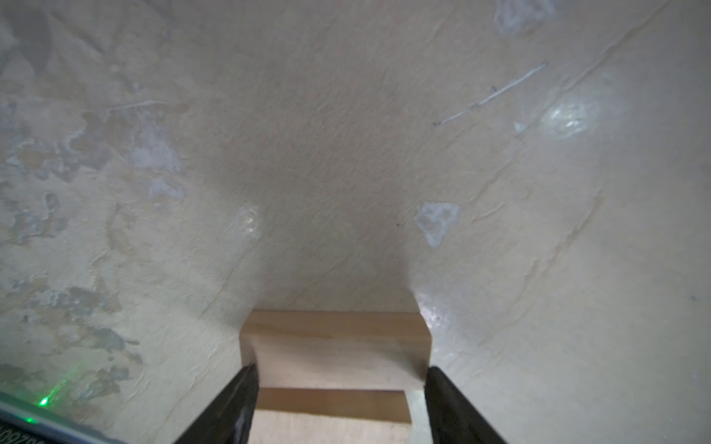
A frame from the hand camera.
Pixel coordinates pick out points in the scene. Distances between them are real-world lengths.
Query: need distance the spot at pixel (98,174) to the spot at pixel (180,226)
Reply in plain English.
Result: The 3D distance between the spot at pixel (98,174) and the spot at pixel (180,226) comes to 0.035 metres.
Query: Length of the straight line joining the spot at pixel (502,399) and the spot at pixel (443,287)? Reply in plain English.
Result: Straight-line distance, the spot at pixel (502,399) to the spot at pixel (443,287): 0.067 metres.
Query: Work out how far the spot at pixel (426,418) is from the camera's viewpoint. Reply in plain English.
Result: From the lens, the spot at pixel (426,418) is about 0.125 metres away.
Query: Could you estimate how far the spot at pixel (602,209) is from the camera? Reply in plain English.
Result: Relative to the camera, the spot at pixel (602,209) sits at a depth of 0.096 metres.
